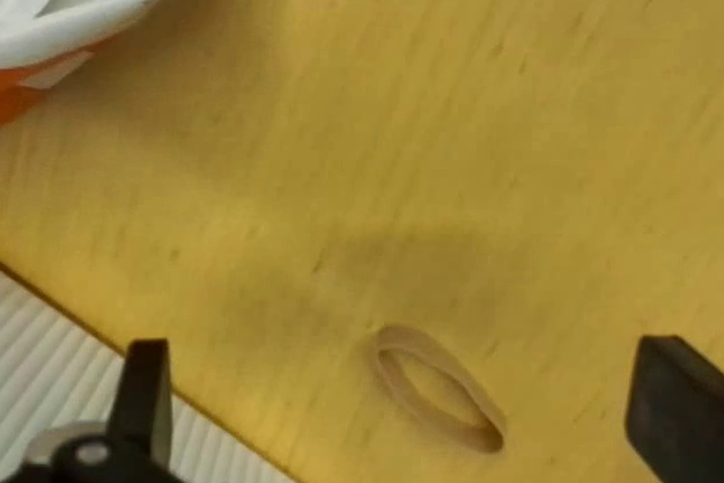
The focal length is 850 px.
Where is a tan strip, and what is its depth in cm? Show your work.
Position in the image: (400, 339)
Edge pixels: (378, 332), (497, 451)
Span in pixels = sqrt((497 - 378)^2 + (451 - 332)^2) = 168 px
Physical span: about 6.1 cm
Depth = focal length * physical span / span in pixels = 850 * 6.1 / 168 = 30.9 cm
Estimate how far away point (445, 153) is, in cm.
25.9
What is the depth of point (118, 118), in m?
0.278
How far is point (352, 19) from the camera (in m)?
0.248
